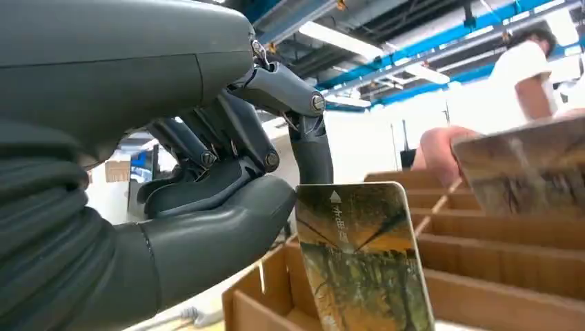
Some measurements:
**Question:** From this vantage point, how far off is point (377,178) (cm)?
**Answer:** Approximately 27.5 centimeters.

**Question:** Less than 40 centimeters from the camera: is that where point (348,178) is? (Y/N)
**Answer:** N.

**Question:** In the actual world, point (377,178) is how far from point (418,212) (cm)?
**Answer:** Approximately 8.3 centimeters.

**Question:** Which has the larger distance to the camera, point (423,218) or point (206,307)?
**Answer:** Point (206,307).

